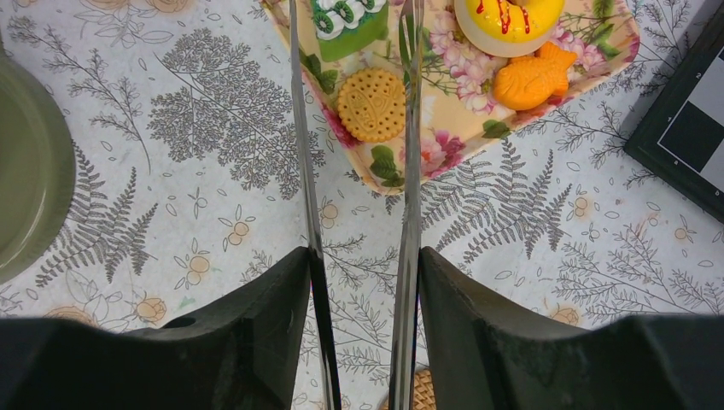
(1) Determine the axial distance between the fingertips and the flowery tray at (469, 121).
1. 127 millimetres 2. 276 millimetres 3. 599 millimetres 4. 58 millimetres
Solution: 1.
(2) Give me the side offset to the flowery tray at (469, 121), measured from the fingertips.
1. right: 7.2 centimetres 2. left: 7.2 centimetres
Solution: 1.
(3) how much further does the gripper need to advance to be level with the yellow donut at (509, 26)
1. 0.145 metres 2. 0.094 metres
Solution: 1.
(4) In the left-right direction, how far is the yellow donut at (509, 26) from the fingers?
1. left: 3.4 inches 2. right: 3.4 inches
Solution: 2.
